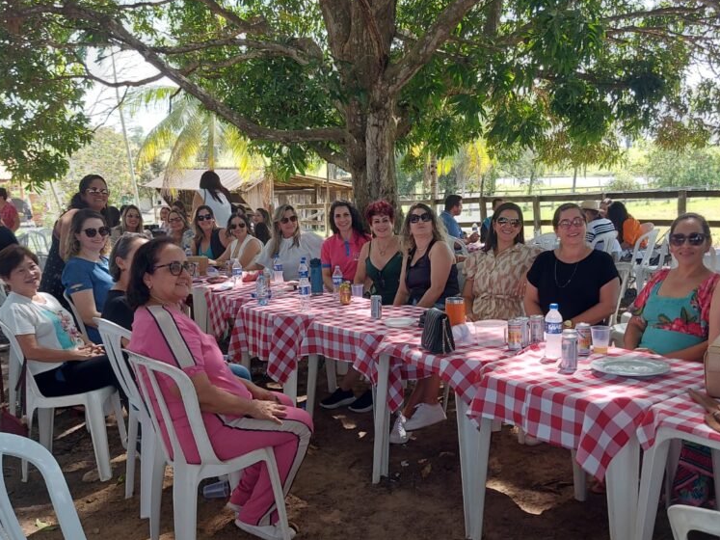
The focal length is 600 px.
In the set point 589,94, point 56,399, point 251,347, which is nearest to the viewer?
point 56,399

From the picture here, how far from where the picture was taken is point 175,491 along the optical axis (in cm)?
243

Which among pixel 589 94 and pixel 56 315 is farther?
pixel 589 94

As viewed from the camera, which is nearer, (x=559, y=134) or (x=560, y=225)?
(x=560, y=225)

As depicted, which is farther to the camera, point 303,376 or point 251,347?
point 303,376

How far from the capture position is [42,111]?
295 inches

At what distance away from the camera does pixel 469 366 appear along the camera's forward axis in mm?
2644

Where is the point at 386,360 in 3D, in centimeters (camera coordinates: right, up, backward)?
(14, -49, -323)

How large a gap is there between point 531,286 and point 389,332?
3.66 ft

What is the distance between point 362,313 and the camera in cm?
389

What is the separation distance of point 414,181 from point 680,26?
165 feet

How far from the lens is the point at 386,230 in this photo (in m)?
4.80

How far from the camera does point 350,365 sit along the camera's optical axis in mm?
4916

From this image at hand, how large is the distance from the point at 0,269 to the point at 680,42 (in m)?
9.43

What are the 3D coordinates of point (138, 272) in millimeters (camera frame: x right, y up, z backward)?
(-954, -11, -2609)

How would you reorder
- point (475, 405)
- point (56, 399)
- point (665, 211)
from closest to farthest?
point (475, 405) < point (56, 399) < point (665, 211)

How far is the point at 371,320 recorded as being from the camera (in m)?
3.66

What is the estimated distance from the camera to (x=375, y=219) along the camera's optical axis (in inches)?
187

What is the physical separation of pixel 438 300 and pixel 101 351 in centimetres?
231

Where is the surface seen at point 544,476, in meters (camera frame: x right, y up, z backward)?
(1.05, -1.18, -3.39)

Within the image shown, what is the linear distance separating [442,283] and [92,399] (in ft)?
7.98

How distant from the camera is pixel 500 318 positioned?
4.20 metres

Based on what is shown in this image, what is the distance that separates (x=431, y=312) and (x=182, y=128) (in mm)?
22440
